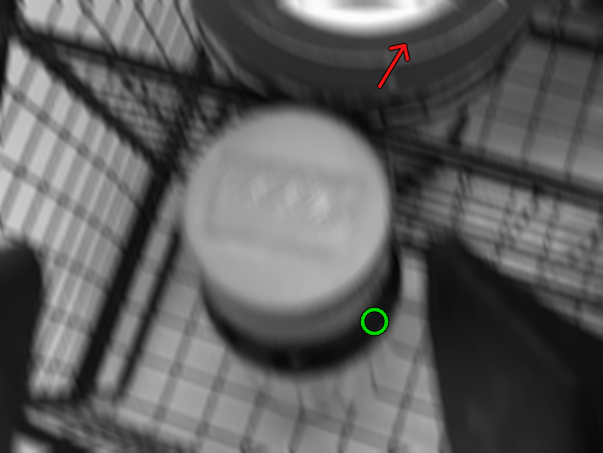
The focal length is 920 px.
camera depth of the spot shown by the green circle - 15.7 cm
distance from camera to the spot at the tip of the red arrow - 14.0 cm
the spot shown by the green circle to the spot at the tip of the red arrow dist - 4.7 cm
